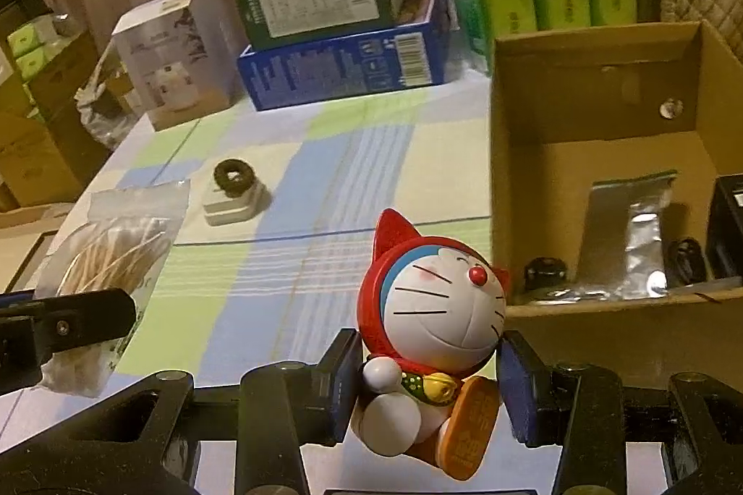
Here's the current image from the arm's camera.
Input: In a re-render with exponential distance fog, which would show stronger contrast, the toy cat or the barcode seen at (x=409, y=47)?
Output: The toy cat.
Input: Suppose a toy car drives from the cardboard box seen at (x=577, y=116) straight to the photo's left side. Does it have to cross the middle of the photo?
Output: Yes.
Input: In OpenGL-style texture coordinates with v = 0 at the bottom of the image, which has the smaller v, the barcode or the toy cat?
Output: The toy cat.
